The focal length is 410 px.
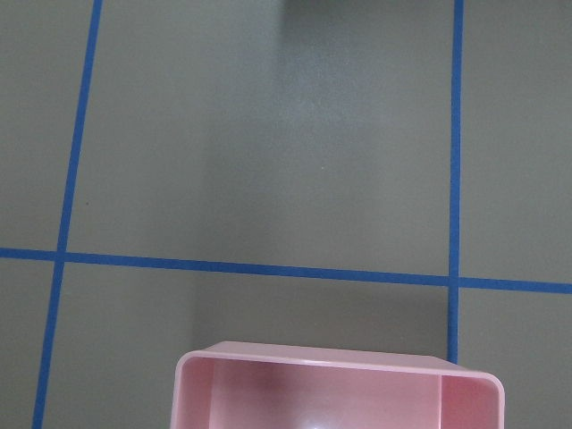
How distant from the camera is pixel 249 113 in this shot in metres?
0.446

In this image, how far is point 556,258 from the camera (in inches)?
16.51

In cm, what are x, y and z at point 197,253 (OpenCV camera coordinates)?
(-9.3, 4.2, 42.8)

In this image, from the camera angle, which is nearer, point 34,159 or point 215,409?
point 215,409

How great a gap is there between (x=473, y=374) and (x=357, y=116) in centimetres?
26.9

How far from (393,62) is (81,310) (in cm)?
42.1

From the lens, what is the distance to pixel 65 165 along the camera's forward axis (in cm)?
44.3

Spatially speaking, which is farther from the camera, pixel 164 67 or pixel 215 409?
pixel 164 67

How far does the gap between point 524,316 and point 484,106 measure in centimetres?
22.1

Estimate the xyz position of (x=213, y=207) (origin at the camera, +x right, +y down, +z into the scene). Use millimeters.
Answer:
(-78, -6, 434)

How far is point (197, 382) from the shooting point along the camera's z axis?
35.8cm

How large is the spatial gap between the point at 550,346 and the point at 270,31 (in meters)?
0.437

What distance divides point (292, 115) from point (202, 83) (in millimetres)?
105

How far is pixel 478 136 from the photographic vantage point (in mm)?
437

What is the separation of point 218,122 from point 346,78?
147mm

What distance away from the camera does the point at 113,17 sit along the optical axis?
1.521ft

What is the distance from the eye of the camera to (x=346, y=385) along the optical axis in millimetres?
406

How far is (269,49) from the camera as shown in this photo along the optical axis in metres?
0.455

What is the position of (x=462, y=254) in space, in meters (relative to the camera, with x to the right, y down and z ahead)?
(0.179, 0.042, 0.422)

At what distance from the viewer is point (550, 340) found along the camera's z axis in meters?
0.409

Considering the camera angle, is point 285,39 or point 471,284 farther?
point 285,39
